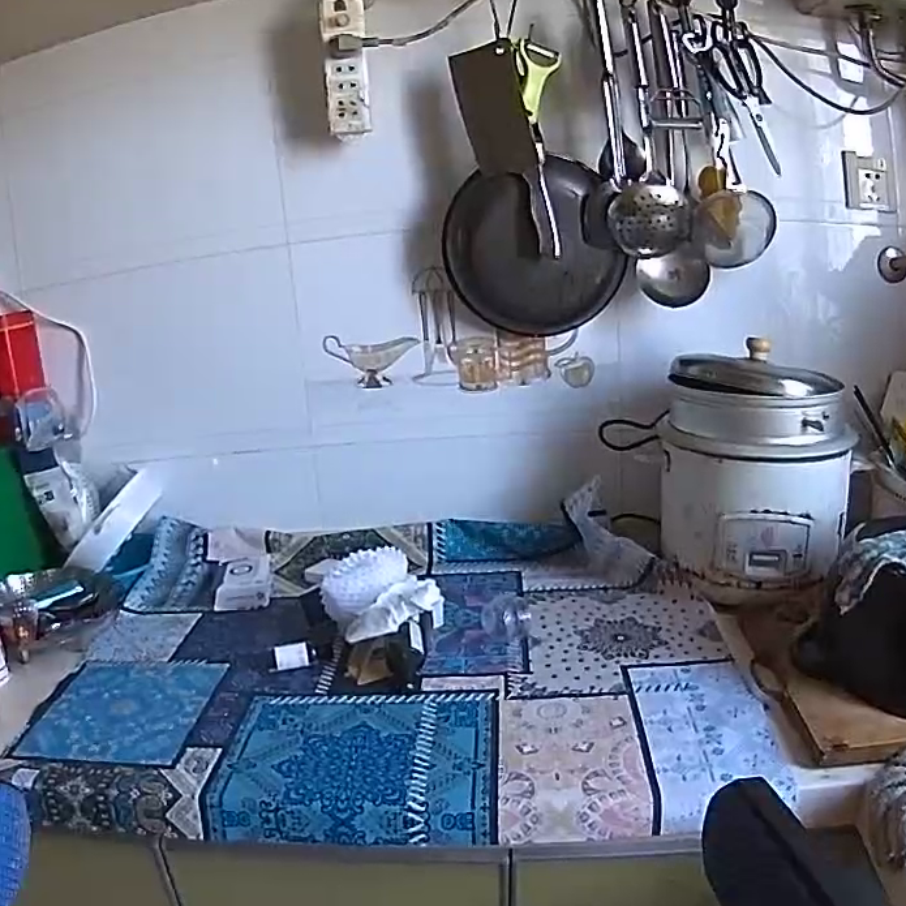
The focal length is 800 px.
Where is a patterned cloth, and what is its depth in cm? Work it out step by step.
Location: (329, 768)
Endpoints: (221, 767), (493, 770)
Size in pixels = √((493 − 221)² + (770 − 767)²) = 272 px
True size ≈ 24.9 cm
Distance = focal length × true size / size in pixels = 800 × 24.9 / 272 = 73.2 cm
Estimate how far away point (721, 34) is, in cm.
76.4
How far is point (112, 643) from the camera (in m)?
0.99
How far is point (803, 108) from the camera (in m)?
0.84
